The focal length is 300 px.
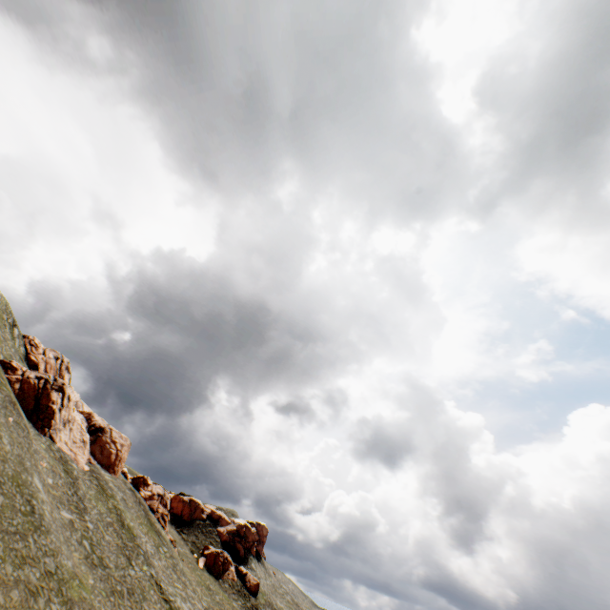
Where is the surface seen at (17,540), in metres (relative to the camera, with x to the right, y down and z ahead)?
(-21.11, 17.33, 22.41)

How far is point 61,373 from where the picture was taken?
63.5 metres

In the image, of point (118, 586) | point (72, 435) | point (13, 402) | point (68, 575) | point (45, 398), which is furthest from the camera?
point (72, 435)

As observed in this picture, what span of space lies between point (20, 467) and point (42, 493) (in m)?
3.27

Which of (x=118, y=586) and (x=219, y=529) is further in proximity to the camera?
(x=219, y=529)

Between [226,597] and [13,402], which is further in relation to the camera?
[226,597]

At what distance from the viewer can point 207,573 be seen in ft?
179

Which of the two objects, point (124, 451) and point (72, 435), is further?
point (124, 451)

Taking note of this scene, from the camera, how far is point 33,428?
38.2 m

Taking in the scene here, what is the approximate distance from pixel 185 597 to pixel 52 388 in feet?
108

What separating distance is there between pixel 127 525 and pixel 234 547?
118 ft

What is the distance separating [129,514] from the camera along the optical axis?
42.7 meters

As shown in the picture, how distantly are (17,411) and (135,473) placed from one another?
51415 millimetres

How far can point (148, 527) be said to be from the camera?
1764 inches

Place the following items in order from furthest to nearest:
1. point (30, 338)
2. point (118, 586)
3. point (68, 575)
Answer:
1. point (30, 338)
2. point (118, 586)
3. point (68, 575)

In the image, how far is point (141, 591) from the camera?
3212 centimetres

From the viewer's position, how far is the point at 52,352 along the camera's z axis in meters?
64.6

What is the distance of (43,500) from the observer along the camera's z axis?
28.1m

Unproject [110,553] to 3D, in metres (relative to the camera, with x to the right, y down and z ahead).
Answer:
(-20.93, 26.66, 32.75)

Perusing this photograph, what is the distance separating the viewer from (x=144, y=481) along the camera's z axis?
58000 millimetres

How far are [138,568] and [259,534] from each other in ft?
179

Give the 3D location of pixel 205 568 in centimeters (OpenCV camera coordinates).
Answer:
(-1830, 4841, 5603)

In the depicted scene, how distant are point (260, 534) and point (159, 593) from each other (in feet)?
175
